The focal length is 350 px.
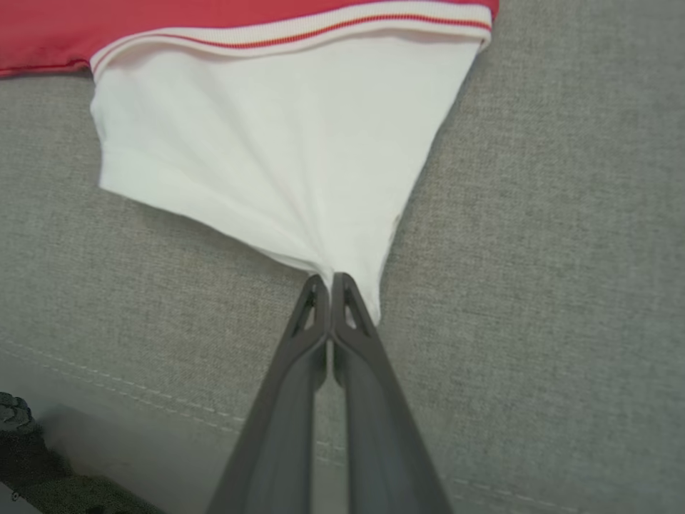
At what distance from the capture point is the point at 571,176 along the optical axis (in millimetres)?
118

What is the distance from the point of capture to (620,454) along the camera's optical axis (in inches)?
3.93

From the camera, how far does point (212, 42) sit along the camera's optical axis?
0.137 metres

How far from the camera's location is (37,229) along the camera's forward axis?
143 mm

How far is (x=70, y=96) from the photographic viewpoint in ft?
0.507

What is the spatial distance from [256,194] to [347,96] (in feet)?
0.166

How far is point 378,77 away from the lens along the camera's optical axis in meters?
0.132

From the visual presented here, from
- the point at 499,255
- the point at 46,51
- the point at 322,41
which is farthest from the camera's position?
the point at 46,51

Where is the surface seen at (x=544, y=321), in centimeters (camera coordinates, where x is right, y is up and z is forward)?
(6.1, -1.9, 10.9)

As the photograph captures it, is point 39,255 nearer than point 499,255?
No

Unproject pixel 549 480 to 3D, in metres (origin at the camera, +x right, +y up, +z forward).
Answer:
(0.059, -0.063, 0.101)

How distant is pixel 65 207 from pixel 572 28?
8.56 inches

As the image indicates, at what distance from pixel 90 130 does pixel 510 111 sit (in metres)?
0.174

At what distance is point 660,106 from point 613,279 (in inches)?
2.57

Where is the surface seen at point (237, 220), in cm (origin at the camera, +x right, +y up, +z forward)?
(-3.6, 1.2, 11.7)

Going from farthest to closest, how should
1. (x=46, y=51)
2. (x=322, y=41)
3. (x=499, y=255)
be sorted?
(x=46, y=51), (x=322, y=41), (x=499, y=255)

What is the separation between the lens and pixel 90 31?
151mm

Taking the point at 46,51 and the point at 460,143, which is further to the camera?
the point at 46,51

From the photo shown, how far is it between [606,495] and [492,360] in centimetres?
4.6

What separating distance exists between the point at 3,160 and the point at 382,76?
0.595 feet

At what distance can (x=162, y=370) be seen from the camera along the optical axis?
126 mm

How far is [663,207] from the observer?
4.45 inches
